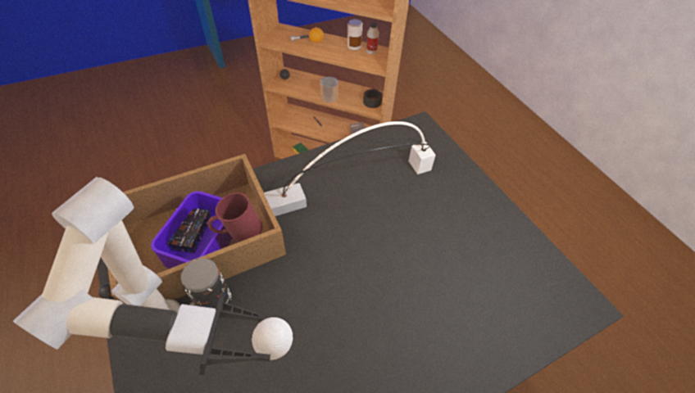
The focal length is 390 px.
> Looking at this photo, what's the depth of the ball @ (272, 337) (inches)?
roughly 21.5 inches
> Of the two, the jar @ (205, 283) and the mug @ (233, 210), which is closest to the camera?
the jar
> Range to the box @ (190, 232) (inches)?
roughly 42.0 inches
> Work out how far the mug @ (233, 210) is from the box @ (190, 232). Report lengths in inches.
roughly 5.9 inches
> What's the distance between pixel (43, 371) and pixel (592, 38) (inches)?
roughly 128.0 inches
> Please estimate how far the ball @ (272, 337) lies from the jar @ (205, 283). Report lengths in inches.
roughly 14.9 inches
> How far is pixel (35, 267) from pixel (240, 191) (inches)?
roughly 58.6 inches
